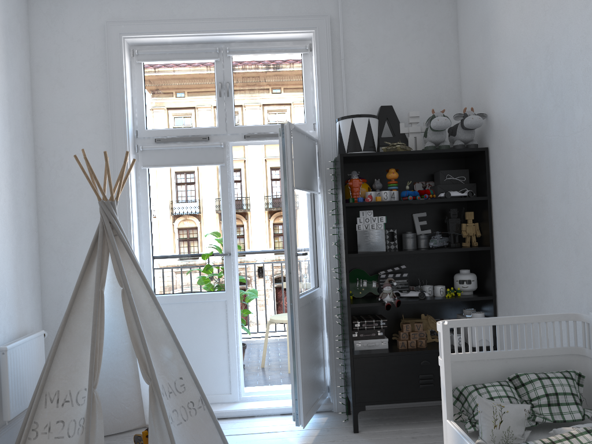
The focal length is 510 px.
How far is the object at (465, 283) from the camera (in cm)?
326.6
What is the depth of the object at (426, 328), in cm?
332.3
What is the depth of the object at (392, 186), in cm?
321.1
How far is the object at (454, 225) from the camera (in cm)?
330.9
